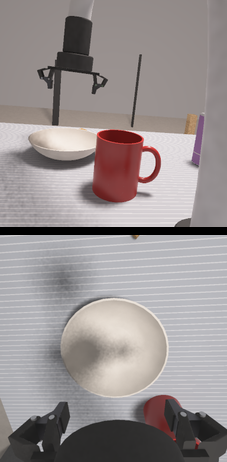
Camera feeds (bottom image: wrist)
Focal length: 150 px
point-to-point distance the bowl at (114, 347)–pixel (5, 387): 0.266 metres
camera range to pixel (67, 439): 0.087 metres
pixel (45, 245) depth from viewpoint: 0.236 metres
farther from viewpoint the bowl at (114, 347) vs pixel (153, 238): the bowl at (114, 347)
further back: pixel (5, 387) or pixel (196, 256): pixel (5, 387)
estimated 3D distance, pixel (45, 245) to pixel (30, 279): 0.059 metres
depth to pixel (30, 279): 0.255 metres
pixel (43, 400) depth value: 0.349 metres
